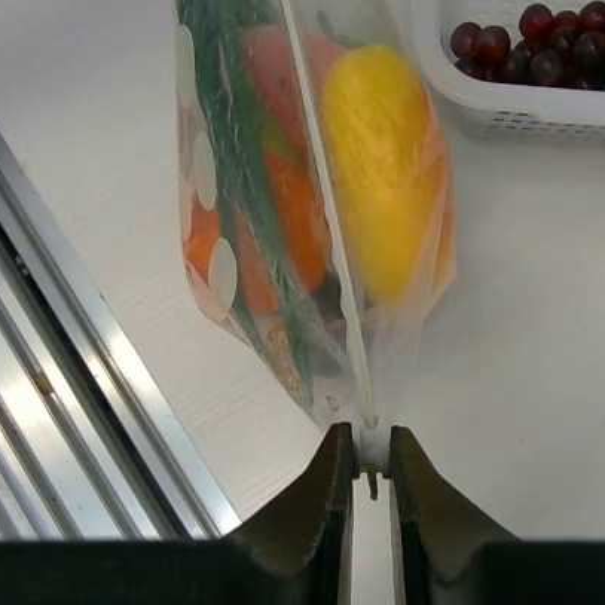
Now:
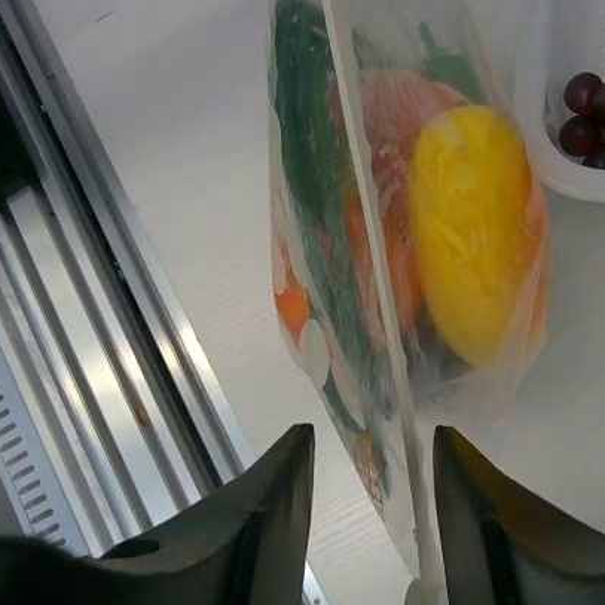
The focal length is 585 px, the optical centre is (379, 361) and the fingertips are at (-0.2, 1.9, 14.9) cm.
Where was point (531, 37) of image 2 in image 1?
out of view
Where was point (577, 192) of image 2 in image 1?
[473, 101]
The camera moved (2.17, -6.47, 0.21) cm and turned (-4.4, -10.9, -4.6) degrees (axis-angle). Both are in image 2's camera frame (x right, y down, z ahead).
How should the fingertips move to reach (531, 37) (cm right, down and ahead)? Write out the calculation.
Same point in image 1: out of view, so can't triangulate
Depth by eye ~ 25.6 cm
Right of the camera ~ 6.8 cm
Down from the camera ~ -14.4 cm
From the fingertips = (right, down, depth) - fingertips = (6.8, -14.4, 25.6) - (-0.2, 1.9, 14.9) = (7.0, -16.3, 10.7) cm
Is that point where the fingertips would close? no
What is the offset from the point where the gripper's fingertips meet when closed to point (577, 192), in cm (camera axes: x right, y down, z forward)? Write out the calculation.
Same point in image 1: (473, 101)
Lens distortion: small
With the camera's turn undone = (473, 101) rotated by (4.4, 10.9, 4.6) degrees = (624, 43)
Parallax in y = 43 - 192 = -149 px
Pixels from centre = 43 - 361 = -318 px
Depth = (focal length * move down - pixels from centre * move ahead) / parallax = (585 * (-6.47) - (-318) * 0.21) / (-149) = (-3784.95 - (-66.78)) / (-149) = -3718.17 / (-149) = 25.0 cm
Right of the camera = (x - centre x) * depth / focal length = (577 - 379) * 25.0 / 585 = 8.5 cm
Down from the camera = (y - centre y) * depth / focal length = (192 - 361) * 25.0 / 585 = -7.2 cm
From the fingertips = (right, down, depth) - fingertips = (8.5, -7.2, 25.0) - (-0.2, 1.9, 14.9) = (8.7, -9.1, 10.1) cm
Is that point where the fingertips would close? no
